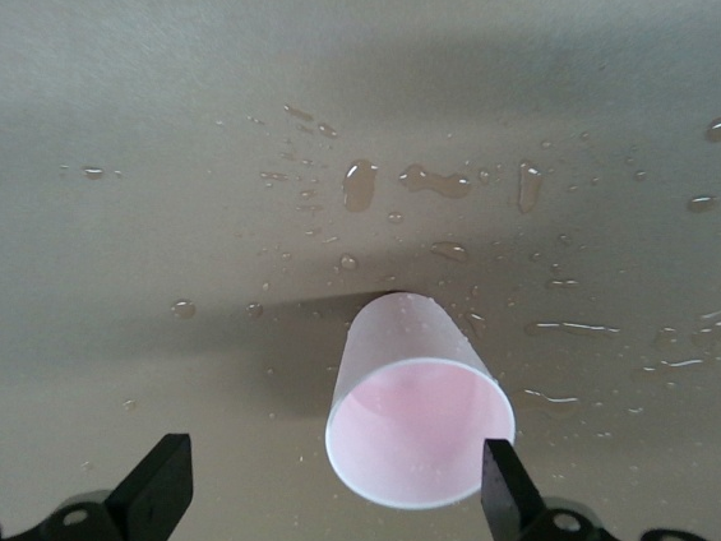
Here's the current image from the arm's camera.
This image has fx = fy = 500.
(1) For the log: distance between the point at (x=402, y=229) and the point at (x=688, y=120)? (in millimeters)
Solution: 147
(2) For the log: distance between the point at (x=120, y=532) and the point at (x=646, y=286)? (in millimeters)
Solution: 270
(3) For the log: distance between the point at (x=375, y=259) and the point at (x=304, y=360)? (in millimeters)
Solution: 73
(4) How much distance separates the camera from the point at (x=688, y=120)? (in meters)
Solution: 0.234
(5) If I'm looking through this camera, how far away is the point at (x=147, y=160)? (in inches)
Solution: 9.3
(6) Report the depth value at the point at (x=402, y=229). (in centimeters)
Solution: 25.2
